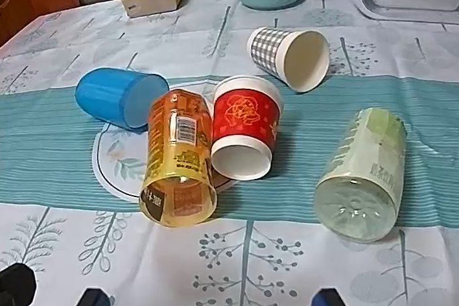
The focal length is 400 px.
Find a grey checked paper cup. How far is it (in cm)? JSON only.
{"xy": [293, 56], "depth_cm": 41.7}
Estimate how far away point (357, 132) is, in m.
0.30
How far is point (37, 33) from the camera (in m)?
0.78
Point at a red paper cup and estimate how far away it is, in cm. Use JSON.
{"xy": [246, 103], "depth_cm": 34.6}
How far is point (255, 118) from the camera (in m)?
0.34
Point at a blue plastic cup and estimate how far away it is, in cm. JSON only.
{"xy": [113, 94], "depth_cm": 41.2}
